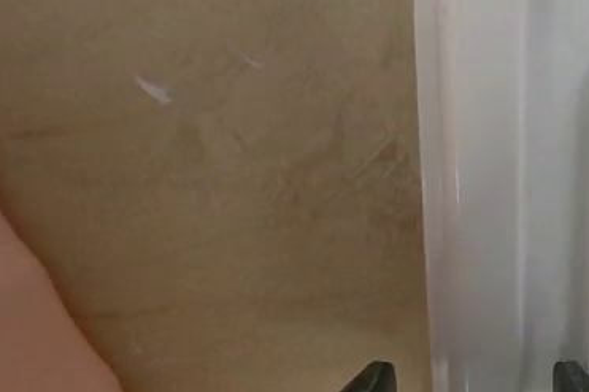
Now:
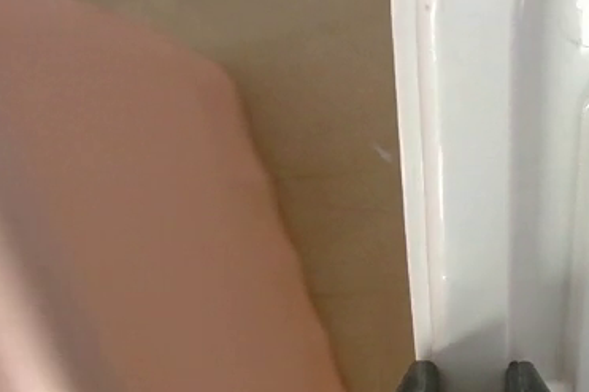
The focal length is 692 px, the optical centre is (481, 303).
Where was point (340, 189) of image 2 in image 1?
[93, 153]
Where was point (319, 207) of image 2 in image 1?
[66, 183]
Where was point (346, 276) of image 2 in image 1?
[133, 287]
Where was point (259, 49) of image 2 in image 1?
out of view
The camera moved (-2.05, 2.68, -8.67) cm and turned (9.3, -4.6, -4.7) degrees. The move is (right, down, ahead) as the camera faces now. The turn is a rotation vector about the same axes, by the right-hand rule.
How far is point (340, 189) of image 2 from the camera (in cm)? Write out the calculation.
Same point in image 1: (93, 153)
Lens distortion: small
Without the rotation = (93, 153) rotated by (-9.3, 4.6, 4.7) degrees = (179, 244)
Parallax in x = 179 - 340 = -161 px
Pixels from centre = 179 - 481 = -302 px
Depth = (focal length * move right - pixels from centre * move ahead) / parallax = (692 * (-2.05) - (-302) * (-8.67)) / (-161) = (-1418.6 - 2618.34) / (-161) = -4036.94 / (-161) = 25.1 cm
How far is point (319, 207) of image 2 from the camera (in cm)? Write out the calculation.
Same point in image 1: (66, 183)
Lens distortion: small
Without the rotation = (66, 183) rotated by (-9.3, 4.6, 4.7) degrees = (151, 270)
Parallax in x = 151 - 319 = -168 px
Pixels from centre = 151 - 481 = -330 px
Depth = (focal length * move right - pixels from centre * move ahead) / parallax = (692 * (-2.05) - (-330) * (-8.67)) / (-168) = (-1418.6 - 2861.1) / (-168) = -4279.7 / (-168) = 25.5 cm
